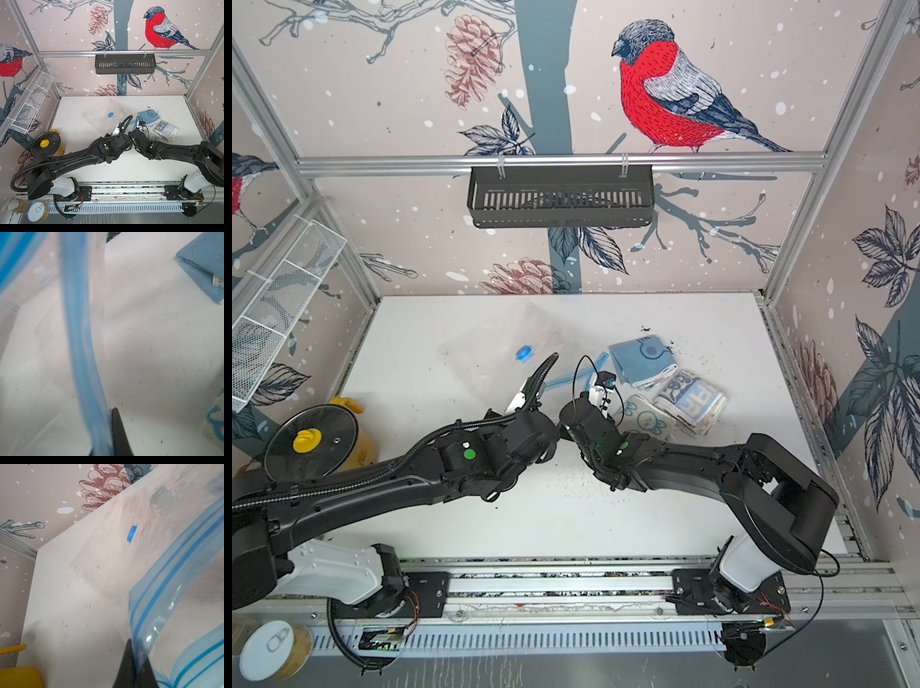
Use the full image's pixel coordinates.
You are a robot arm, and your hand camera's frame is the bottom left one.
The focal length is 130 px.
### Would you say the yellow jug near (x=13, y=675) sits under 58 cm away from the camera? Answer yes or no.
yes

### distance from camera to point (x=49, y=635)? (in cm) No need to be exact. Answer in a sentence.
The camera sees point (x=49, y=635) at a depth of 40 cm.

### Need the closer of point (x=88, y=619) and point (x=92, y=567) to the camera. Answer in a sentence.
Between point (x=88, y=619) and point (x=92, y=567), the one that comes first in depth is point (x=88, y=619).

### Give me the range from the camera to point (x=85, y=586). (in cm) No need to be exact. Answer in a sentence.
In camera coordinates, point (x=85, y=586) has a depth of 40 cm.

### Checking: how far is the yellow jug near (x=13, y=675) from point (x=49, y=635)? (in cm) No need to be exact. Answer in a sentence.
The real-world distance between the yellow jug near (x=13, y=675) and point (x=49, y=635) is approximately 10 cm.

### I need the actual distance from point (x=85, y=586) to point (x=92, y=567), not the on-screen one. (in cm) No need to be exact. Answer in a sentence.
The distance from point (x=85, y=586) to point (x=92, y=567) is 6 cm.

